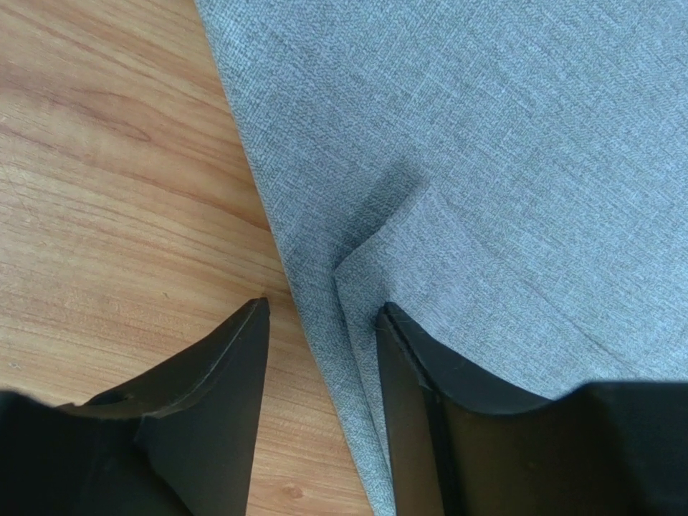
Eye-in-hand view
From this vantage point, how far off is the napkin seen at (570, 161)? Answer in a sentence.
That's 17.2 cm.

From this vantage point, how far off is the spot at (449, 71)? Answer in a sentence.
That's 14.8 cm.

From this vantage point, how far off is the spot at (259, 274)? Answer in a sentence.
That's 14.9 cm.

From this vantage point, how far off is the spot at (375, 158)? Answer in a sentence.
That's 14.7 cm.

